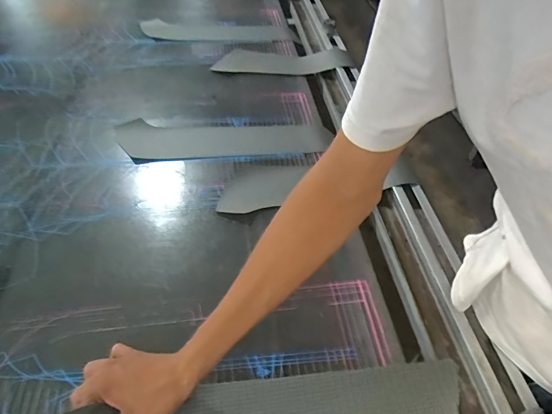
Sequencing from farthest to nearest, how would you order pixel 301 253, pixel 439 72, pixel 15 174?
pixel 15 174 > pixel 301 253 > pixel 439 72

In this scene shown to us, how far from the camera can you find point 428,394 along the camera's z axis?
1.457 ft

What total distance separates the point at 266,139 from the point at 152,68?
15.74 inches

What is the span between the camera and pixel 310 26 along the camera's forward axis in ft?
3.91

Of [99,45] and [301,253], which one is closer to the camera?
[301,253]

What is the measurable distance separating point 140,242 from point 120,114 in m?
0.33

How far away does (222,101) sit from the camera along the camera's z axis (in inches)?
33.95

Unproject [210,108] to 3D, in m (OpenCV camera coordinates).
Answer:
(-0.142, -0.214, 0.840)

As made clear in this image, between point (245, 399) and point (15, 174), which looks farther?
point (15, 174)

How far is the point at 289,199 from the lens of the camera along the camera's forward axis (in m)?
0.38

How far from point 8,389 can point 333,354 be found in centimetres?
37.7

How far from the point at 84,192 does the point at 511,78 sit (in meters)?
0.63

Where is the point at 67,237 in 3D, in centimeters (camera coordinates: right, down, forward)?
(-31.1, 4.6, 59.0)

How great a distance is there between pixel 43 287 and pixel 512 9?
0.59 meters

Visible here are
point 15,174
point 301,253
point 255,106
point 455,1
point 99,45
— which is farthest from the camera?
point 99,45

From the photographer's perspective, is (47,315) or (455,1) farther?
(47,315)

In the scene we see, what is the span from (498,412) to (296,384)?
0.23 metres

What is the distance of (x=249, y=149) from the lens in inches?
29.35

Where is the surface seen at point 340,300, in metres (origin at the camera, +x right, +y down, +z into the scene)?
(0.090, 0.130, 0.531)

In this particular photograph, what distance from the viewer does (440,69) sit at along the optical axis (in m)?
0.27

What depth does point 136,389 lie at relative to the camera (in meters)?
0.38

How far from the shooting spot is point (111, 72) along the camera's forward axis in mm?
918

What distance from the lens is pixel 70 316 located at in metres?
0.51
